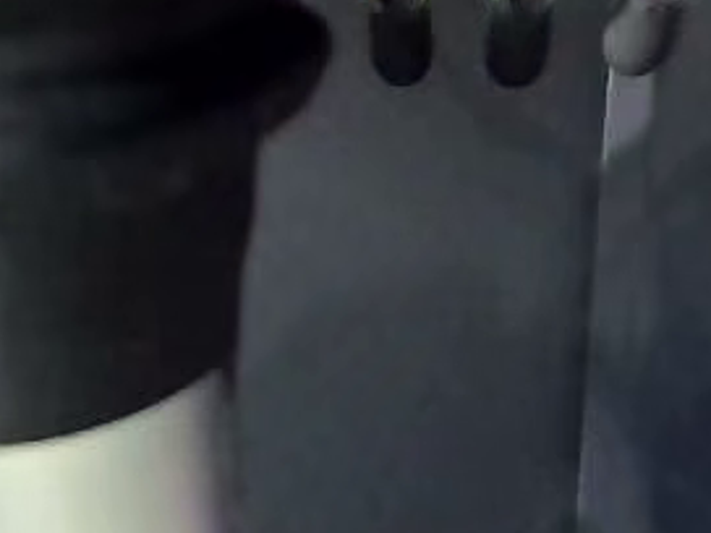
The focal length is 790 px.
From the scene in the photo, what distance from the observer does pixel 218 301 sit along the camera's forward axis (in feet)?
0.209

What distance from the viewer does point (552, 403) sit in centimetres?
41.6

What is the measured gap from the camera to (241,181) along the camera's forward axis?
60mm

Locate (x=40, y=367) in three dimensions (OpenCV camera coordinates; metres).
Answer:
(-0.022, 0.007, 0.059)

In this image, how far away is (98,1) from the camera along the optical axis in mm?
46

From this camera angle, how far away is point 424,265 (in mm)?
405

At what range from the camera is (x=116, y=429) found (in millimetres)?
64

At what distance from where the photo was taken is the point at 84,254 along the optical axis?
5.4cm

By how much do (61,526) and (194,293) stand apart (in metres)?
0.023

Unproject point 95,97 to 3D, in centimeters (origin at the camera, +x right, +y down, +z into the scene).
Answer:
(-1.6, -1.0, 4.9)

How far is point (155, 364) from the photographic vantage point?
0.063m

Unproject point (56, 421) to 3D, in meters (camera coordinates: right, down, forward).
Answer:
(-0.022, 0.012, 0.062)

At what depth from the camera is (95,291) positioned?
56mm
